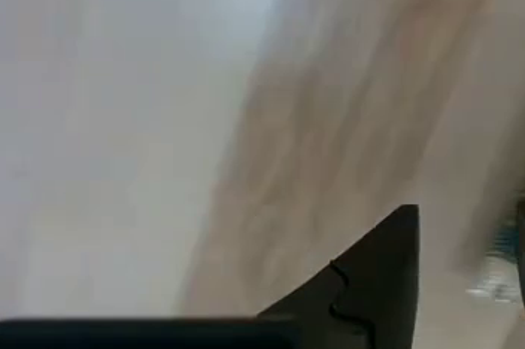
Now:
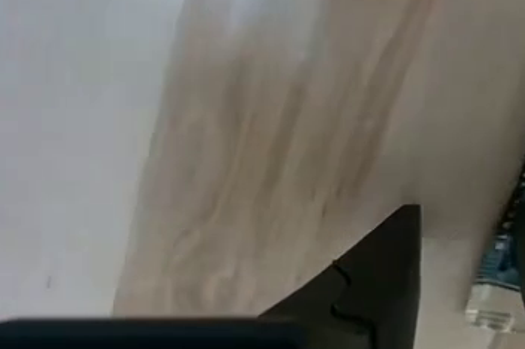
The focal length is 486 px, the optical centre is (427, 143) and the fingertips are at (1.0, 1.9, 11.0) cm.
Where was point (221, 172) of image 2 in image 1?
[288, 165]
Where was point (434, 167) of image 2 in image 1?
[471, 155]
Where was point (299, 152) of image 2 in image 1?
[355, 148]
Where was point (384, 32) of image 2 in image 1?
[436, 47]
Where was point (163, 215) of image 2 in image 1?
[235, 203]
